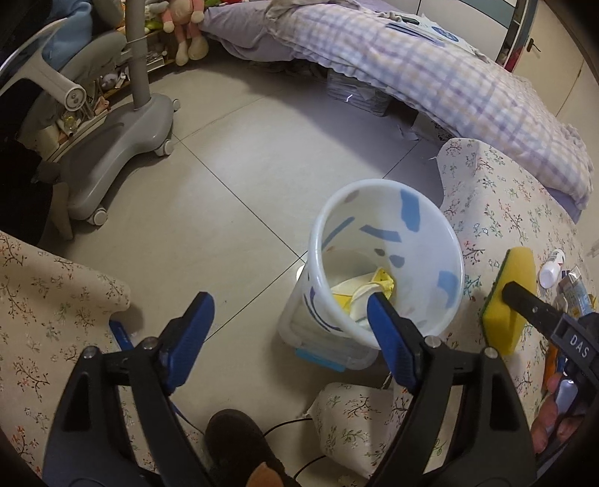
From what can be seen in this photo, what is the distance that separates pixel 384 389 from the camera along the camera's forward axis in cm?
26.6

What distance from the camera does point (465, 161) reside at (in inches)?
14.65

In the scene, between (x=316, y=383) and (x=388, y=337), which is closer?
(x=388, y=337)

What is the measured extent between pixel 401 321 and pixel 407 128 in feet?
3.124

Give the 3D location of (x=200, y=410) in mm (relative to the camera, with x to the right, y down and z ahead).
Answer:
(-194, 375, 362)

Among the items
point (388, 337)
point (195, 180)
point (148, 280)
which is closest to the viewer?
point (388, 337)

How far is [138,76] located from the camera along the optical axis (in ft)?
1.721

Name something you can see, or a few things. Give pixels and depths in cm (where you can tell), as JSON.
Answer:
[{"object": "floral-covered table", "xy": [493, 195]}, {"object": "white trash bin", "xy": [389, 209], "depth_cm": 28.1}, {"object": "bed", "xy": [430, 63], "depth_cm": 36.8}]

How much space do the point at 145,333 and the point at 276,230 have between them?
0.410m

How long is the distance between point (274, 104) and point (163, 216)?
0.597 meters

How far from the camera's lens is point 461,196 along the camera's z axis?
1.039 feet

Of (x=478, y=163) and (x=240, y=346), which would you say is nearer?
(x=478, y=163)

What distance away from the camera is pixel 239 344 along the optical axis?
0.438 metres

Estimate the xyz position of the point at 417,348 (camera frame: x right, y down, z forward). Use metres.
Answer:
(0.046, 0.041, 0.067)

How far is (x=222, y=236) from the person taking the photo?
54.5cm

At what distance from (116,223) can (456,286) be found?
78.5cm

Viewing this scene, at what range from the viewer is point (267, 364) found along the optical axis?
1.390 ft

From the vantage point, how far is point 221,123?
0.741 m
